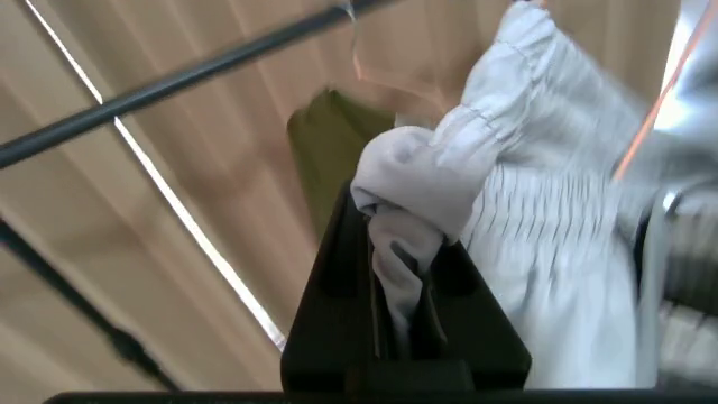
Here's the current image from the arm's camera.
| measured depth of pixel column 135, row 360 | 491 millimetres. |
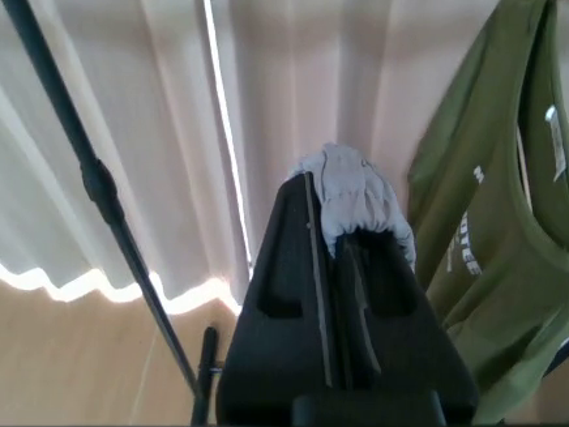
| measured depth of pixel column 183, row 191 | 808 millimetres. |
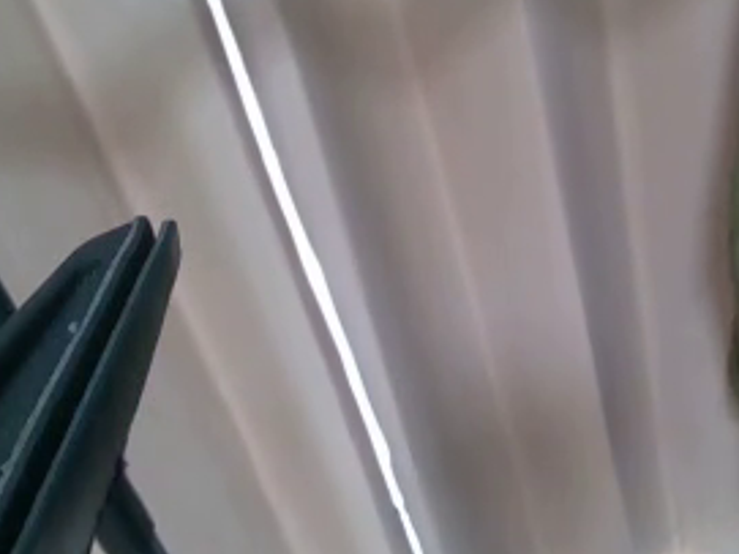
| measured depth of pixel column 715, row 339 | 710 millimetres. |
